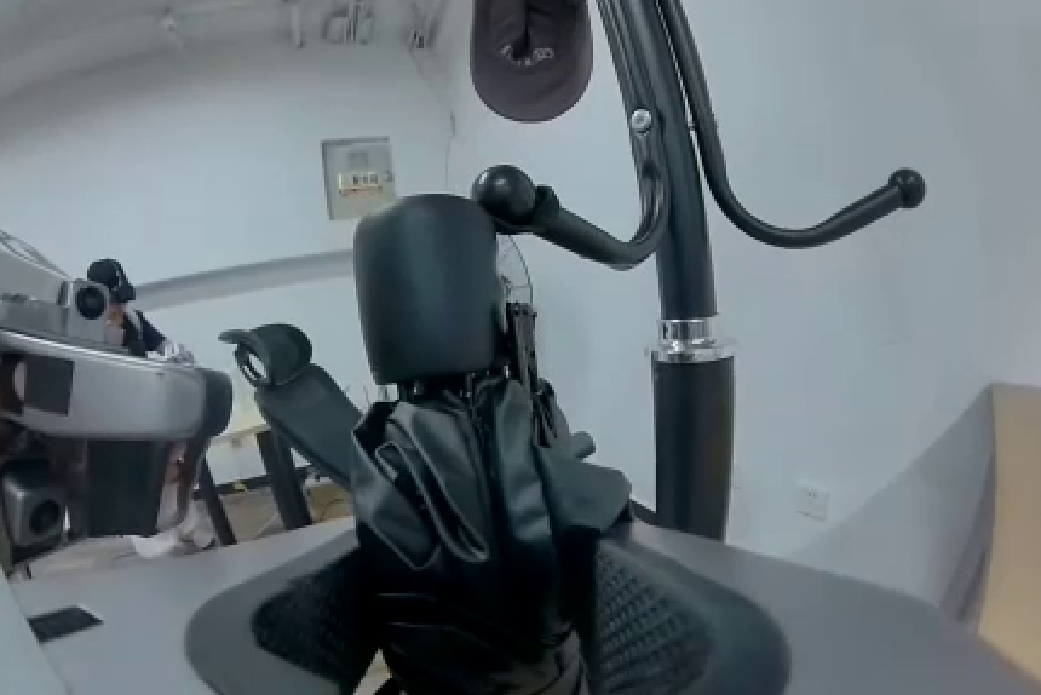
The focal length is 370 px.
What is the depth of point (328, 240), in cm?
232.1
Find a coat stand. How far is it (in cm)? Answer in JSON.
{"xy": [664, 221], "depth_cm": 17.1}
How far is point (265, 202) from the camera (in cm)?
213.9
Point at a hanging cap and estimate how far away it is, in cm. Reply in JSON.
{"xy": [533, 15], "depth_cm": 37.7}
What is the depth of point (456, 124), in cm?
247.4
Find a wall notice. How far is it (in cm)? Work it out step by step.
Location: (357, 175)
Edge pixels: (326, 182), (394, 174)
Size in the image = sqrt((394 - 326)**2 + (182 - 174)**2) = 68 px
Actual size ~ 47.4 cm
Distance = focal length * actual size / size in the image = 370 * 47.4 / 68 = 257.9 cm
